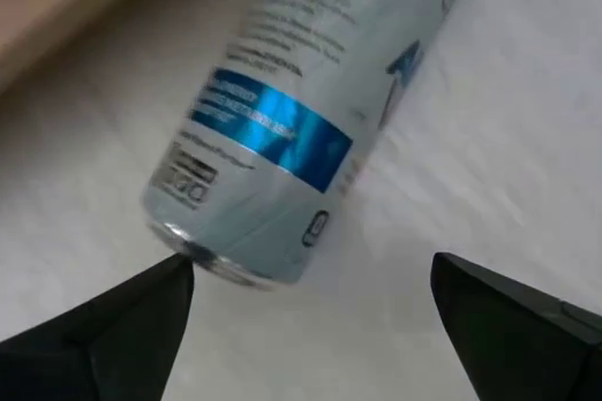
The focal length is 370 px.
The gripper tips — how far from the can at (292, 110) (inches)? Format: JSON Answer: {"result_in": 1.8}
